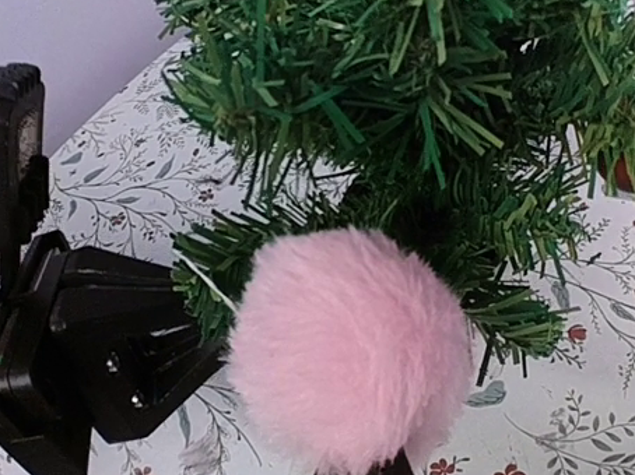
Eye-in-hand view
- measured depth of the surface at (140, 323): 15.2 cm.
- the surface at (80, 176) vs the surface at (141, 210) closest: The surface at (141, 210).
- distance from the surface at (528, 152) to the surface at (480, 472): 18.0 cm.
- est. distance the surface at (462, 3) to the surface at (140, 323): 13.5 cm.
- the surface at (528, 152) depth value: 11.4 cm.
